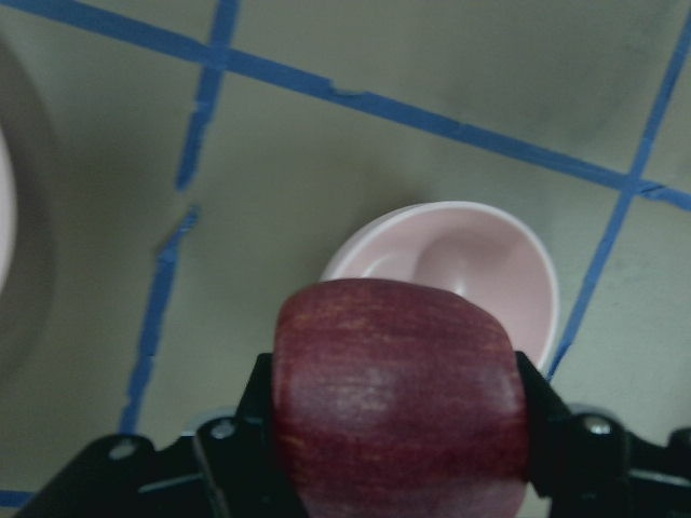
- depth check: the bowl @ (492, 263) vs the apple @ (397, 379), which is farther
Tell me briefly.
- My answer is the bowl.
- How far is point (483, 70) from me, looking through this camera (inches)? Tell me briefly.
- Estimated at 10.2 inches.
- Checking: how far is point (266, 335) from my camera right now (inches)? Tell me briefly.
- Approximately 10.7 inches.
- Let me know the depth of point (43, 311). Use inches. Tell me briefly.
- I'd say 9.5 inches.
